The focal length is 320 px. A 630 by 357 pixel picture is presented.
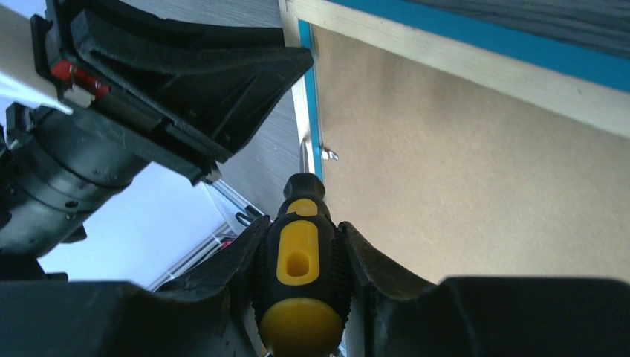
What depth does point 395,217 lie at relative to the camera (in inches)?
10.16

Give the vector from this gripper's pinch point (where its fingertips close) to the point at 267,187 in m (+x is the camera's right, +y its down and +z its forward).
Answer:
(-0.062, -0.010, 0.327)

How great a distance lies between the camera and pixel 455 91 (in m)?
0.153

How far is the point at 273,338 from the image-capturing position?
0.092m

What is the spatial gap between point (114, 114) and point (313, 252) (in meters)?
0.110

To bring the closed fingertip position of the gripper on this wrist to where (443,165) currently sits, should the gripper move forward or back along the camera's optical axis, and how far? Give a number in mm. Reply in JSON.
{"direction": "forward", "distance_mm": 38}

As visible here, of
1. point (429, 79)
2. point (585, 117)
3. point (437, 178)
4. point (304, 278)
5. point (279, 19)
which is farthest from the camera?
point (279, 19)

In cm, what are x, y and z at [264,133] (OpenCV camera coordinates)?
(-5.2, -5.5, 36.0)

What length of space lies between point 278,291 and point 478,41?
12.2 centimetres

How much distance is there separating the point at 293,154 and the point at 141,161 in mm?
183

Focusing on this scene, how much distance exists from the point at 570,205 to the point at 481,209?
0.147 ft

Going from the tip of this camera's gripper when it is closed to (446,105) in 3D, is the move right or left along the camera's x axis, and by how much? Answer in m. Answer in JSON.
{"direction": "right", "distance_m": 0.071}

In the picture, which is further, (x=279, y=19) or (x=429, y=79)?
(x=279, y=19)

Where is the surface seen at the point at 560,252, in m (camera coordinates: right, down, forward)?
(0.130, 0.037, 0.166)

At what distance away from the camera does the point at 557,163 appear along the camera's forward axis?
140 millimetres

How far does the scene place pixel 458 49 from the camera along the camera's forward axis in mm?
134

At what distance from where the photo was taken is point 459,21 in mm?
130

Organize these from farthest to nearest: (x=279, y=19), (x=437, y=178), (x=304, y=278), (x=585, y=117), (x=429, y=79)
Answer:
1. (x=279, y=19)
2. (x=437, y=178)
3. (x=429, y=79)
4. (x=585, y=117)
5. (x=304, y=278)

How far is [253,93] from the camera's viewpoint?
0.191 metres

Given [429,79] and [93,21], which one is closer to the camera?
[93,21]

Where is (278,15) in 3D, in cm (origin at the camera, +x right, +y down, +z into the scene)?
(-2.3, -11.5, 22.0)

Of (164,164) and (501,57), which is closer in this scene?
(501,57)

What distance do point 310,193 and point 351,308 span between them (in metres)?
0.051

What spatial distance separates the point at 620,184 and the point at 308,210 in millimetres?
125

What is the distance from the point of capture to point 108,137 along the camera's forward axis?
0.141 meters

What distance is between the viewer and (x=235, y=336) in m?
0.080

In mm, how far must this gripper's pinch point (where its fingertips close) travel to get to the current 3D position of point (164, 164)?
82
